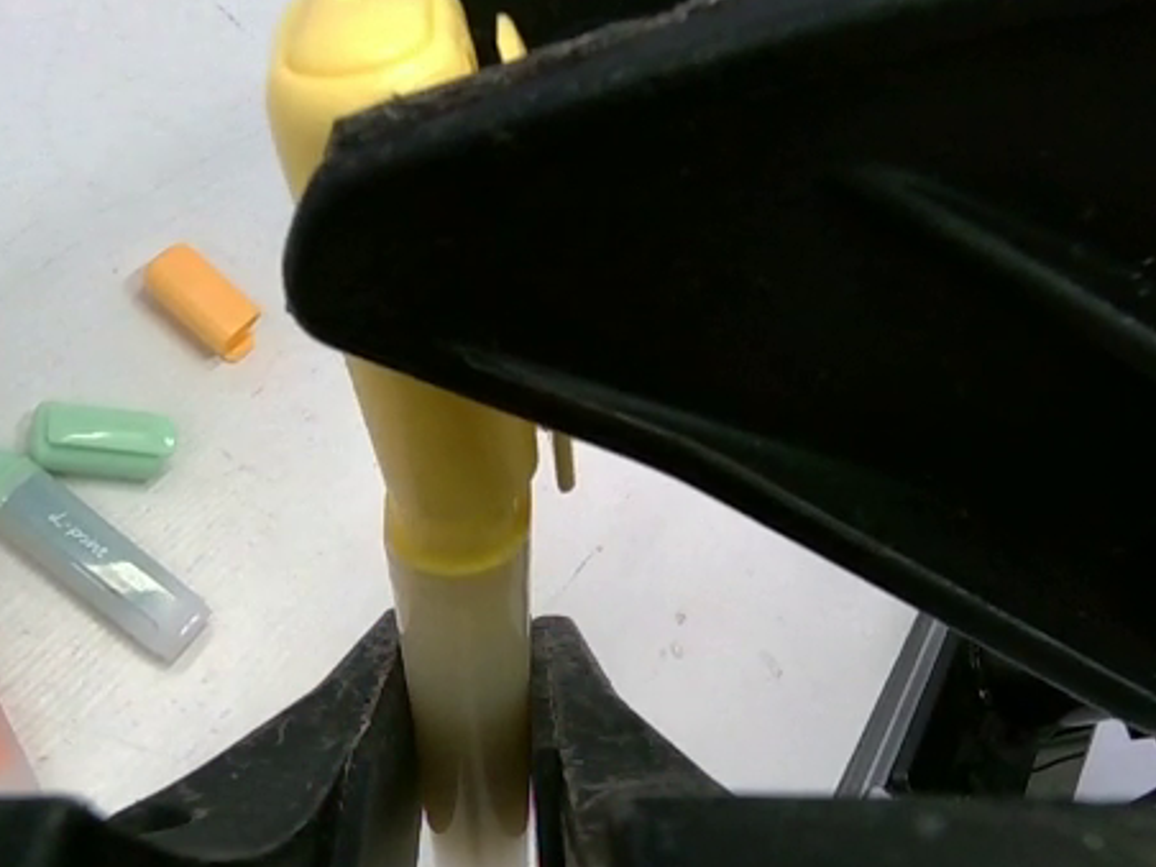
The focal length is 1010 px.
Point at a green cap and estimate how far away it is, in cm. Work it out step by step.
Location: (108, 443)
Edges: (32, 434), (171, 450)
Apparent size = sqrt((171 - 32)^2 + (450 - 434)^2) = 140 px
True size: about 4.4 cm
Distance from the camera = focal length * true size / apparent size = 1010 * 4.4 / 140 = 31.7 cm
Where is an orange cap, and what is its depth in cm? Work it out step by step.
Location: (187, 285)
Edges: (184, 325), (225, 279)
Apparent size = sqrt((225 - 184)^2 + (325 - 279)^2) = 62 px
True size: about 2.3 cm
Distance from the camera = focal length * true size / apparent size = 1010 * 2.3 / 62 = 37.5 cm
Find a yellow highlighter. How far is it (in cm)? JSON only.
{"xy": [379, 29], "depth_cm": 6.5}
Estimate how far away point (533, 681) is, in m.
0.115
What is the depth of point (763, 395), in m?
0.070
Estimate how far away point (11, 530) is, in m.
0.318
